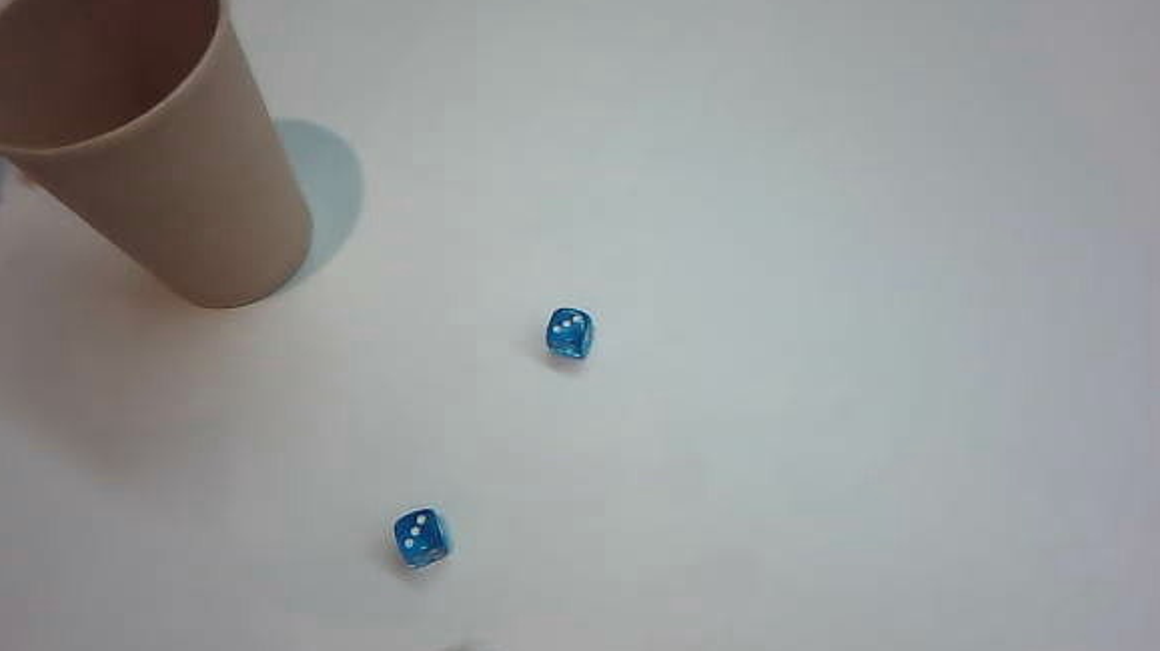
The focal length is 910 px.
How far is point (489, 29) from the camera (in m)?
0.358
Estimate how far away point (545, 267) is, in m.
0.299
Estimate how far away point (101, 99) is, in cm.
28.3
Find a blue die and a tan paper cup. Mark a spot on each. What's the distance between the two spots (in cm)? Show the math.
Blue die: pixel (423, 539), depth ≈ 24.6 cm
Tan paper cup: pixel (107, 79), depth ≈ 28.1 cm
Difference across the image ≈ 16.7 cm
Depth difference = 28.1 − 24.6 = 3.5 cm
Total distance = √(difference across the image² + depth difference²) = √(16.7² + 3.5²) = 17.1 cm
